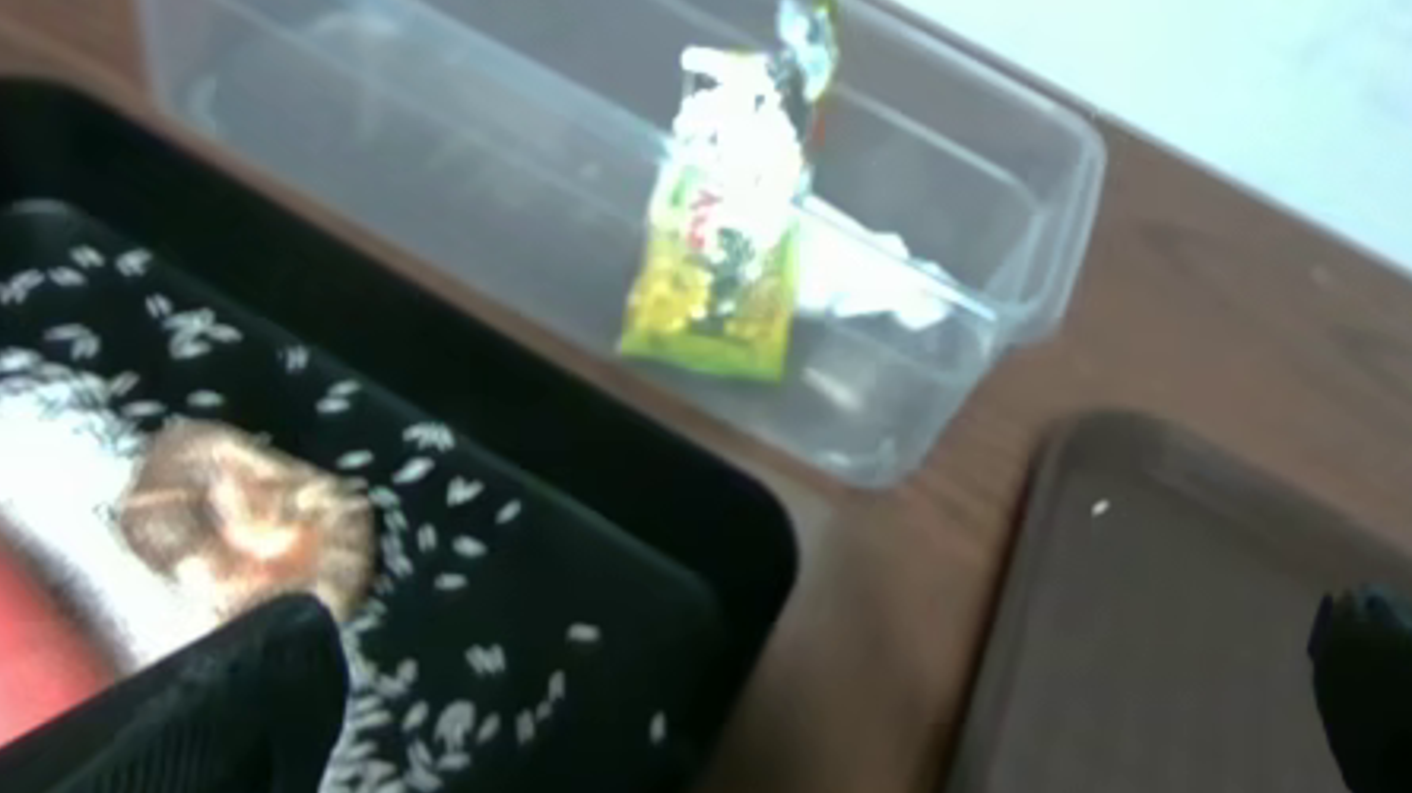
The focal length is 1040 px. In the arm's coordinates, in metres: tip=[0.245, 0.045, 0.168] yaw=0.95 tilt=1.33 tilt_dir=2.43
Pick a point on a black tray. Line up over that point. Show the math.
Black tray: at (645, 550)
Spot straight below the gripper: below the picture
Offset right in the picture ≈ 0.011 m
Offset up in the picture ≈ 0.124 m
Picture right, in the arm's axes = (cos(yaw), sin(yaw)) = (cos(0.95), sin(0.95)) = (0.582, 0.813)
Picture up, in the arm's axes = (-sin(yaw), cos(yaw)) = (-0.813, 0.582)
Move = offset right × picture right + offset up × picture up = 0.011 × (0.582, 0.813) + 0.124 × (-0.813, 0.582) = (-0.094, 0.081) m
Target = tip + move = (0.245, 0.045) + (-0.094, 0.081) = (0.151, 0.126) m
Distance to move = √((-0.094)² + 0.081²) = 0.124 m
Already lined up (within 0.02 m)? 0.124 ≥ 0.02, so no
